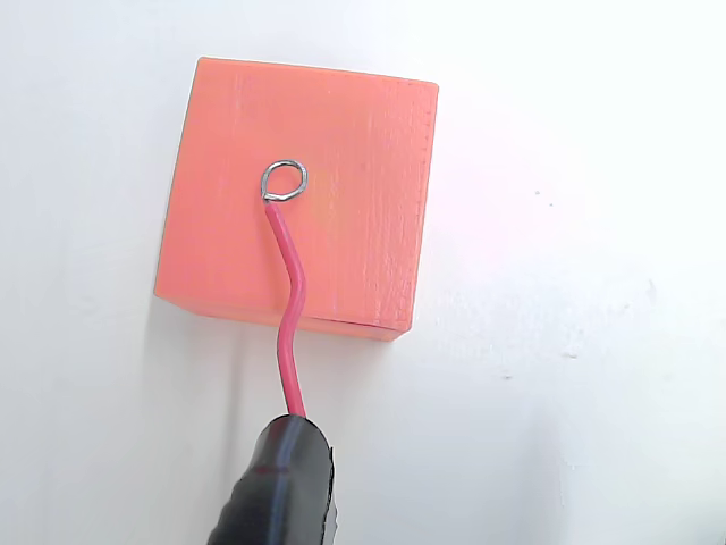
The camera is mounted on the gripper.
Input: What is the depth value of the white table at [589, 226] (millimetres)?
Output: 203 mm
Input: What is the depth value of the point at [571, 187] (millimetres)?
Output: 204 mm
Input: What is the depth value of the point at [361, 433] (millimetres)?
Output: 191 mm
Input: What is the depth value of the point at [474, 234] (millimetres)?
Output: 200 mm
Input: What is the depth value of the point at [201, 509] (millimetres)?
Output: 186 mm
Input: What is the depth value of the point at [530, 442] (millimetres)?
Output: 194 mm
